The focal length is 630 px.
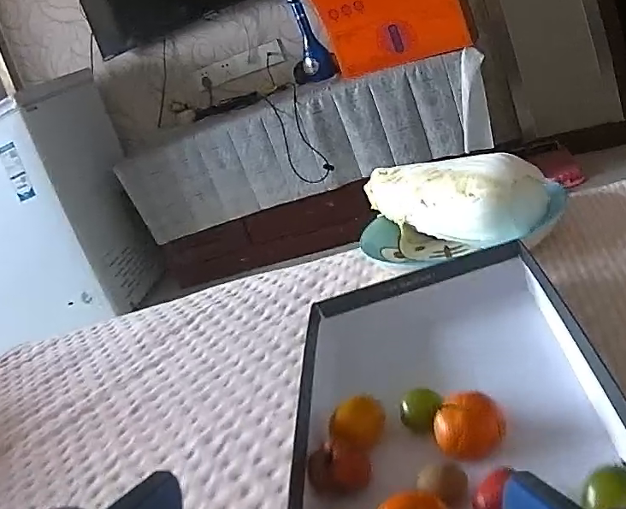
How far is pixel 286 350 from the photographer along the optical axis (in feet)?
1.788

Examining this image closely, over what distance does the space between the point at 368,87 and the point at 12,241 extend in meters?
1.263

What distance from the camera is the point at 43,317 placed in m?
2.099

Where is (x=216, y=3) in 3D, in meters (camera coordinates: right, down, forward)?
(-0.348, -0.905, 2.145)

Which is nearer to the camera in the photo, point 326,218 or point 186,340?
point 186,340

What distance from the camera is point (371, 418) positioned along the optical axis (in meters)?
0.372

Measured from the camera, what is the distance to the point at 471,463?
0.333 meters

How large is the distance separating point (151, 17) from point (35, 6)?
0.564 m

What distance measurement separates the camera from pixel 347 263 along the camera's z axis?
2.188 ft

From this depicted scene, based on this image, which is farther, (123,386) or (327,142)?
(327,142)

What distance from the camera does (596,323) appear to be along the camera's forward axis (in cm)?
41.3

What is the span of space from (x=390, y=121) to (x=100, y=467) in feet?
5.088

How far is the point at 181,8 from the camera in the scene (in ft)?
7.114

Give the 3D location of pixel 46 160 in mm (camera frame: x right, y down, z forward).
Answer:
(-843, -313, 1883)

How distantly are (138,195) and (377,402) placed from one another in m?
1.864

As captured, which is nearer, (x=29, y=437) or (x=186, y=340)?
(x=29, y=437)

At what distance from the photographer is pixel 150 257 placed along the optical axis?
7.676 feet

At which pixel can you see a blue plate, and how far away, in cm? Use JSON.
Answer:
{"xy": [410, 245], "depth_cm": 63.4}
